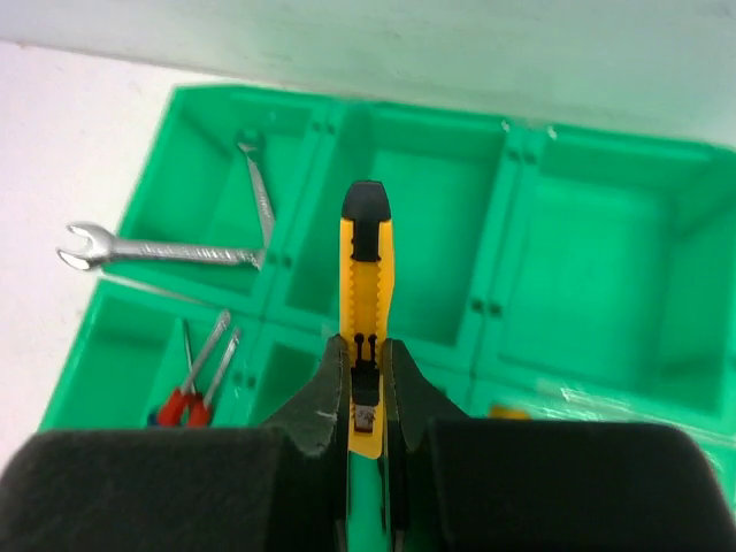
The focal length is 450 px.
Estimate the camera's range to point (605,148). Answer: Maybe 0.285 m.
is point (228,415) further away than 0.1 m from cam Answer: yes
distance camera point (20,357) Answer: Point (20,357) sits about 0.376 m away.
I'd like to know the distance between point (605,148) and point (228,415). Answer: That's roughly 0.280 m.
When you look at this photo, can you tell me which of the two, point (619,214) or point (340,523), is positioned farther away from the camera that took it? Answer: The more distant is point (619,214).
Point (145,374) is how far from the camera? Answer: I'd say 0.334 m.
What's the length of the vector from point (619,214) to point (340,523)? Answer: Somewhere around 0.307 m.
